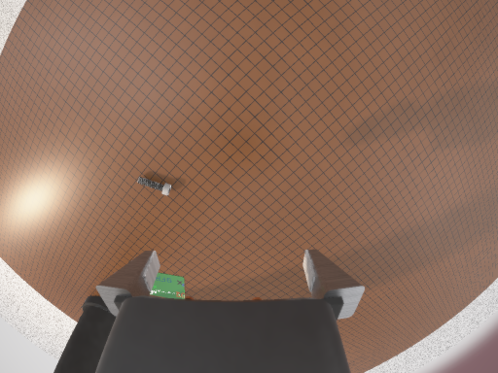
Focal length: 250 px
What movement along the gripper's own three axes takes its tips to the card at (x=168, y=287)? Left: 10.1 cm, down: 15.5 cm and forward: 10.1 cm
Which horizontal and vertical shift centers the end effector on the bolt at (x=156, y=186)? Left: 8.3 cm and up: 1.0 cm
What tool-frame translation puts the tip on pixel (x=263, y=25)? Right: 2.8 cm, up: 16.5 cm and forward: 11.0 cm
does the tool need to go right to center on pixel (x=203, y=24)
Write 1 for yes and 0 for no. 0
Must the jaws be moved left so they line up with pixel (x=334, y=222)? Write 1 for yes and 0 for no. 0
